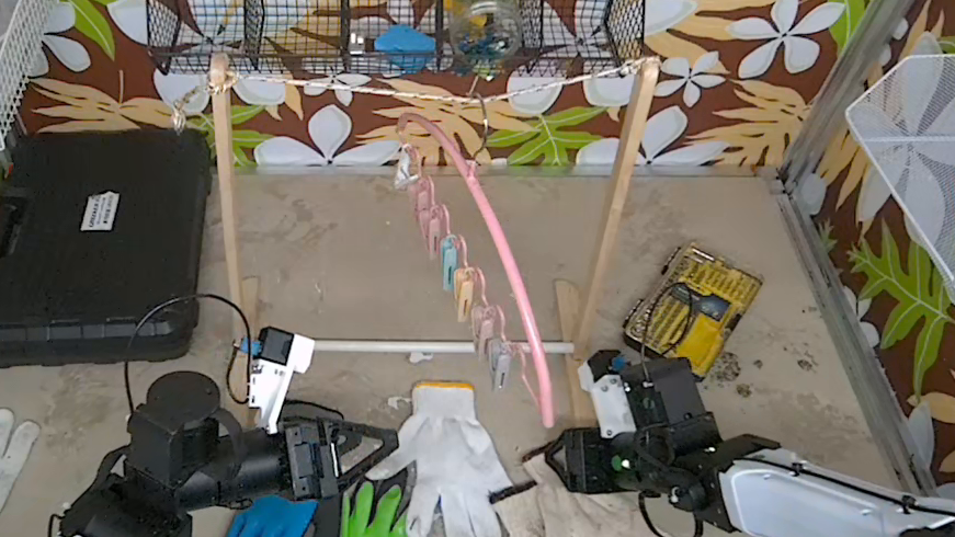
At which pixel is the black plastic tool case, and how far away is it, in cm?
(92, 255), 104.2 cm
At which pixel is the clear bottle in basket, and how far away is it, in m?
(491, 3), 0.939 m
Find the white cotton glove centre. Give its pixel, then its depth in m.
(452, 468), 0.922 m
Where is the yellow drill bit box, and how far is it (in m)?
(684, 315), 1.036 m
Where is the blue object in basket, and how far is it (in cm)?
(406, 48), 96.0 cm
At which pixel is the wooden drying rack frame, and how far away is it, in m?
(582, 332), 0.969 m
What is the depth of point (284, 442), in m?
0.665
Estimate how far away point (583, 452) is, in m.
0.826
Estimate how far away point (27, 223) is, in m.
1.077
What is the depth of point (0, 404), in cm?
98.3
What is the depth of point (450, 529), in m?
0.880
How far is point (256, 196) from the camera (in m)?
1.222
